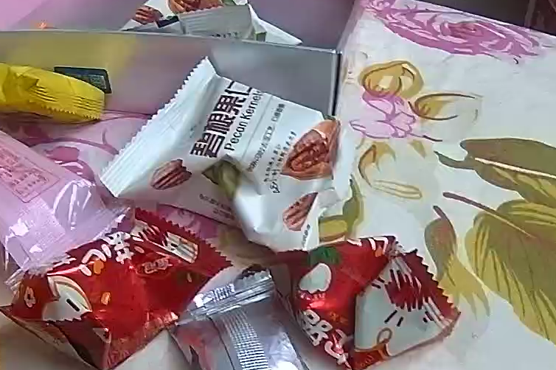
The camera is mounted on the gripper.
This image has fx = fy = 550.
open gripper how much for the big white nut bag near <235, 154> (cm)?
5.1 cm
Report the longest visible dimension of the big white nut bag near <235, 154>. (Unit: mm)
75 mm
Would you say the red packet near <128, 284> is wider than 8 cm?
nope
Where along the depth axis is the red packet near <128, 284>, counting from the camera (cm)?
16.3 cm
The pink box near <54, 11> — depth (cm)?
36.1 cm
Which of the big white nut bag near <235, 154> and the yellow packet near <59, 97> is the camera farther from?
the yellow packet
